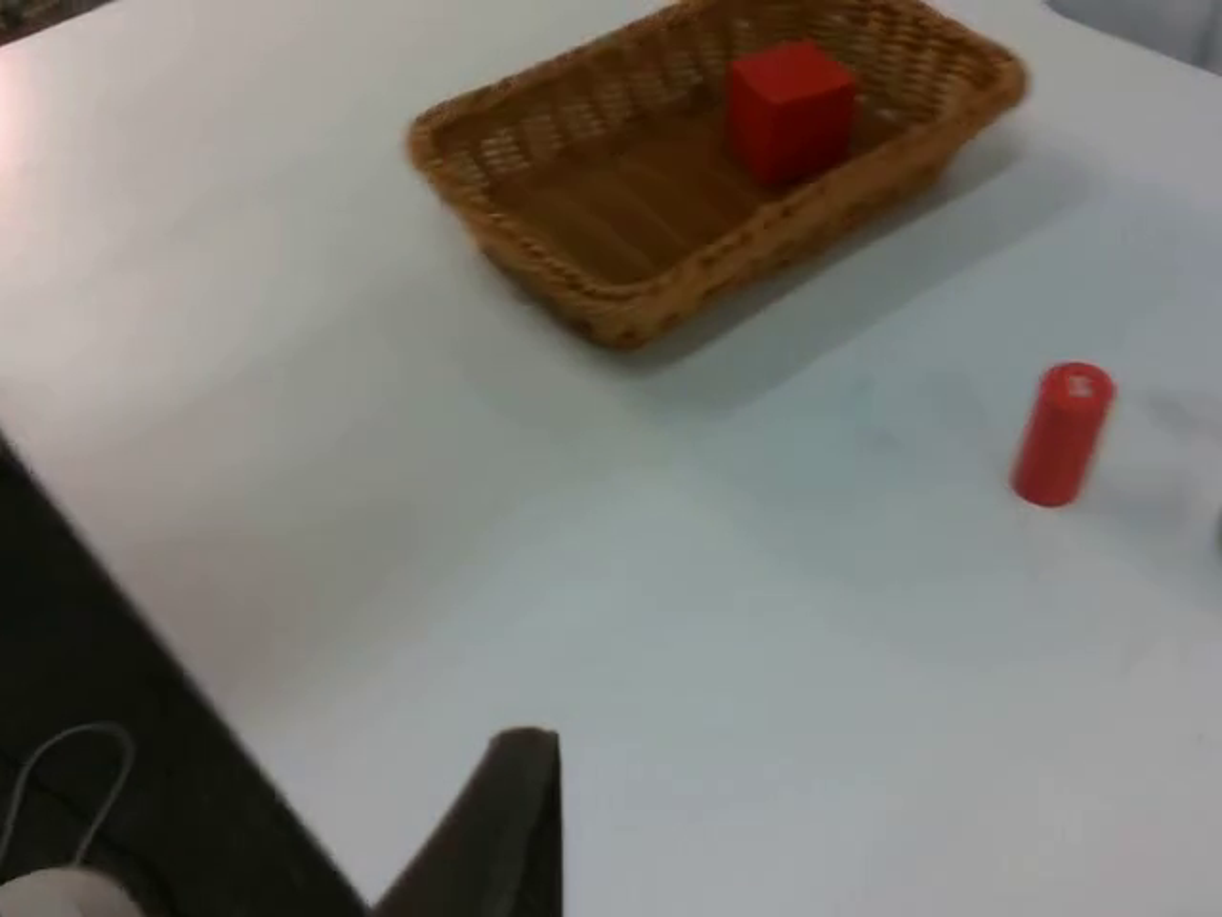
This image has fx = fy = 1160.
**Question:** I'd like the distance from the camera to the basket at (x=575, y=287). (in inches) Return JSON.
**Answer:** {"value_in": 20.6}

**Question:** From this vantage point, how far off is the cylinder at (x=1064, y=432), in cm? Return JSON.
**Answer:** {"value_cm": 46.2}

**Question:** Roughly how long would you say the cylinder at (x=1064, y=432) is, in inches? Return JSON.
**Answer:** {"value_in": 2.6}

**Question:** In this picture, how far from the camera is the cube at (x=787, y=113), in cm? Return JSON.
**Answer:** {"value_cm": 60.3}

